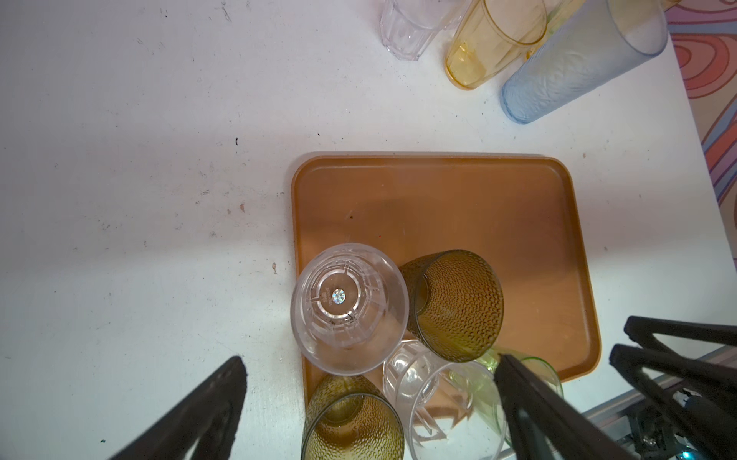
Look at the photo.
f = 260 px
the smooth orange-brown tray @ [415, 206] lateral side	right
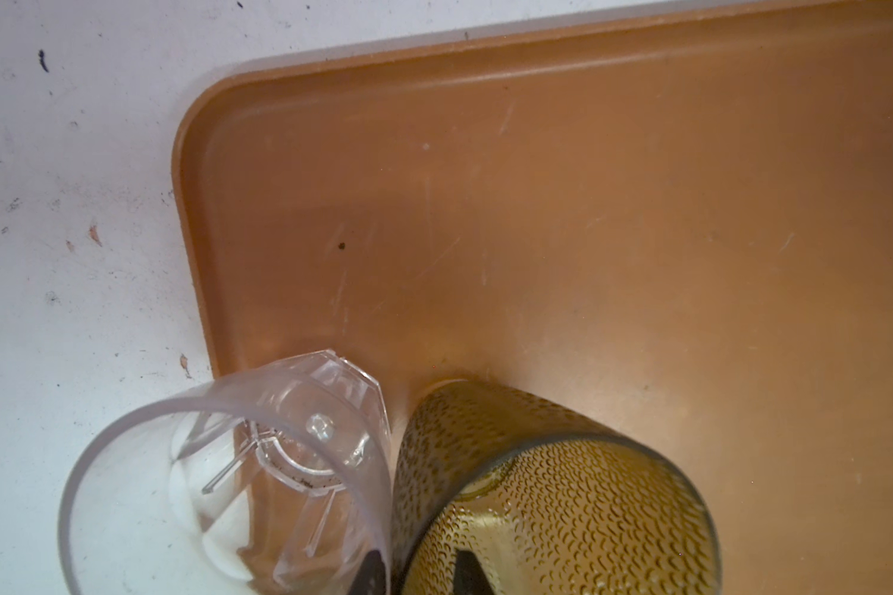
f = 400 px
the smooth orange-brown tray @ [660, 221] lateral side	right
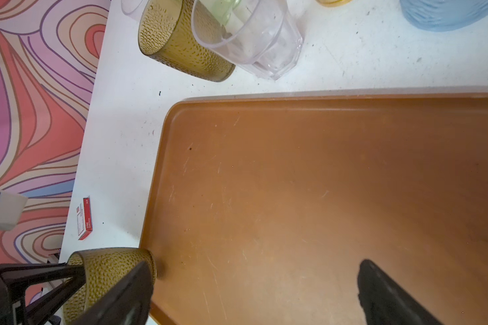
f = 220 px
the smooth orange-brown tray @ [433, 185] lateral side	right
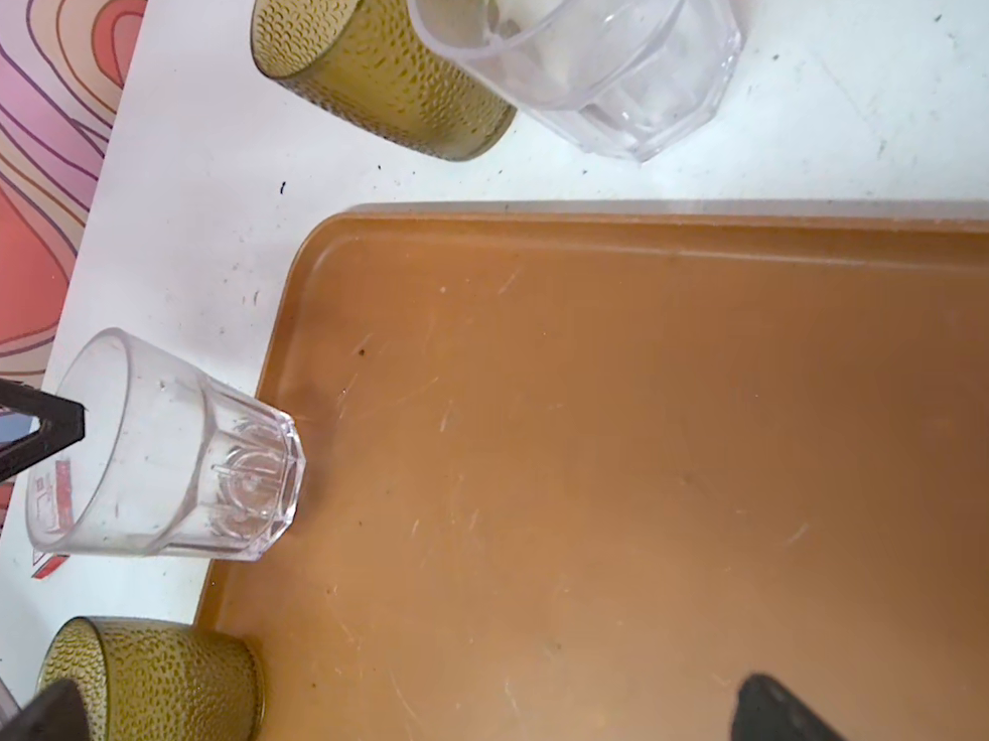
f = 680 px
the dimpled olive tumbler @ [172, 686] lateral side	left
